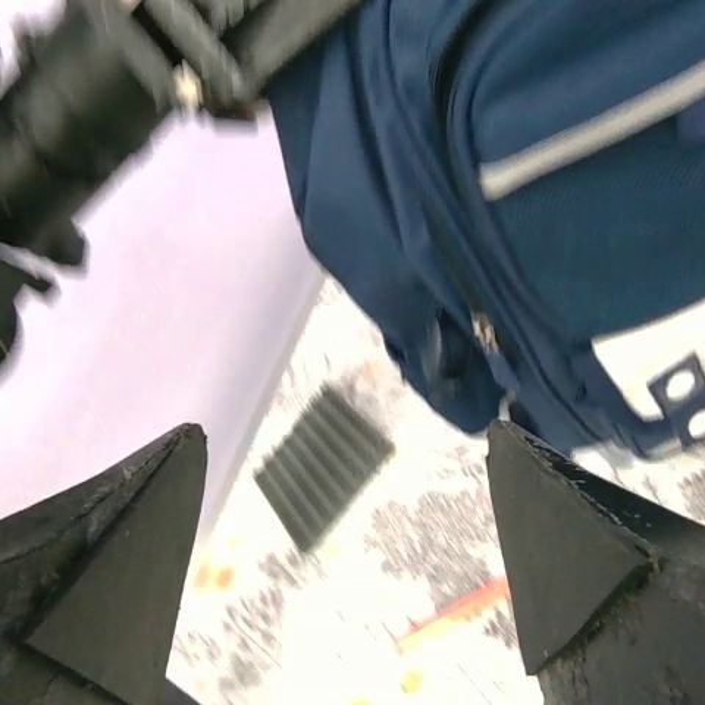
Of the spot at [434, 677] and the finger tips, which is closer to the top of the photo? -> the finger tips
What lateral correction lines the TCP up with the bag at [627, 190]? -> right 9.6 cm
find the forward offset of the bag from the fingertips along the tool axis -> 10.0 cm
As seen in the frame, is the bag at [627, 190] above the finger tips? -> yes
